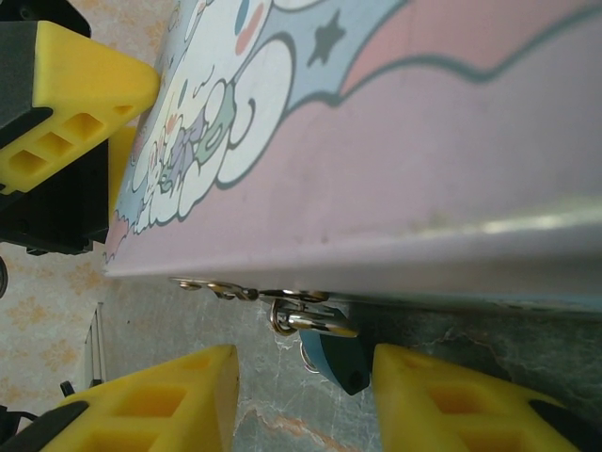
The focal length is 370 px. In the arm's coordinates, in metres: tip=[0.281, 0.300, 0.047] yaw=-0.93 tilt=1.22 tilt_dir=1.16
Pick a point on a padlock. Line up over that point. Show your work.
Padlock: pixel (337, 363)
Going straight down, the gripper lands at: (337, 364)
Gap right in the image ~ -0.002 m
Gap up in the image ~ 0.000 m
Image right, in the arm's axes = (cos(yaw), sin(yaw)) = (cos(-0.93), sin(-0.93)) = (0.598, -0.802)
Image up, in the arm's axes = (-sin(yaw), cos(yaw)) = (0.802, 0.598)
Move = gap right * image right + gap up * image up = -0.002 * (0.598, -0.802) + 0.000 * (0.802, 0.598) = (-0.001, 0.002) m
Target = tip + move = (0.281, 0.300) + (-0.001, 0.002) = (0.280, 0.302) m
Distance to move = sqrt((-0.001)**2 + 0.002**2) = 0.002 m
Lined up to begin with (within 0.02 m)? 0.002 < 0.02, so yes
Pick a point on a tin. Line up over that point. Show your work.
Tin: pixel (423, 160)
Going straight down, the gripper lands at: (337, 364)
Gap right in the image ~ 0.067 m
Gap up in the image ~ 0.003 m
Image right, in the arm's axes = (cos(yaw), sin(yaw)) = (cos(-0.93), sin(-0.93)) = (0.598, -0.802)
Image up, in the arm's axes = (-sin(yaw), cos(yaw)) = (0.802, 0.598)
Move = gap right * image right + gap up * image up = 0.067 * (0.598, -0.802) + 0.003 * (0.802, 0.598) = (0.042, -0.052) m
Target = tip + move = (0.281, 0.300) + (0.042, -0.052) = (0.323, 0.248) m
Distance to move = sqrt(0.042**2 + (-0.052)**2) = 0.067 m
Lined up to begin with (within 0.02 m)? 0.067 >= 0.02, so no
